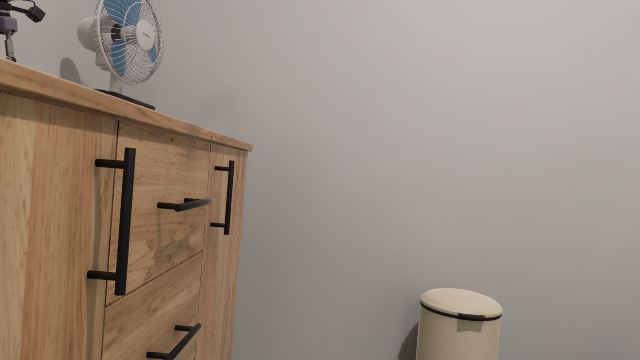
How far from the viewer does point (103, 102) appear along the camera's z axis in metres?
0.511

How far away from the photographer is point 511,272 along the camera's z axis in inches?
64.35

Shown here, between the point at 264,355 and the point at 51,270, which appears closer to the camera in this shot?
the point at 51,270

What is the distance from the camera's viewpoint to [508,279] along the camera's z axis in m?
1.635

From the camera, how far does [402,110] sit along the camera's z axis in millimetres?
1639

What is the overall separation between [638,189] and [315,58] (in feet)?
3.990

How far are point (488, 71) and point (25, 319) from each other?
1563 millimetres

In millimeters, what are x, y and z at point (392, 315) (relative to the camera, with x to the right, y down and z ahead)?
(258, 481, 1650)

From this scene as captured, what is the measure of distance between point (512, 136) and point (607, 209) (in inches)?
16.38

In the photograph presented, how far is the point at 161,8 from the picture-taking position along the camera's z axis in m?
1.662

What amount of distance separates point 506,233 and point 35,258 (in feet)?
4.977

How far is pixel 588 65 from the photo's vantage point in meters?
1.616

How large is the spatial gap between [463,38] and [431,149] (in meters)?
0.404

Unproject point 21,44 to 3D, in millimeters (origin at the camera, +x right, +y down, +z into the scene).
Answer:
(-753, -342, 1172)

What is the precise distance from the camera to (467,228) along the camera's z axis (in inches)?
64.46

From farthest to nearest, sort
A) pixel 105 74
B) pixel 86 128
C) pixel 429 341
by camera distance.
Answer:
1. pixel 105 74
2. pixel 429 341
3. pixel 86 128

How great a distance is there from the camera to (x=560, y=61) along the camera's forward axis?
1619mm

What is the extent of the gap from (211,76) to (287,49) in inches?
11.34

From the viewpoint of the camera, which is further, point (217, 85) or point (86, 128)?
point (217, 85)

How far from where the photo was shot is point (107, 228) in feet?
1.864

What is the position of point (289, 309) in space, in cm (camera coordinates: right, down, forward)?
(-10.9, 46.3, 166.2)

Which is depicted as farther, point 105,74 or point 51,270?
point 105,74

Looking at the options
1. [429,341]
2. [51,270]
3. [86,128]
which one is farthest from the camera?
[429,341]
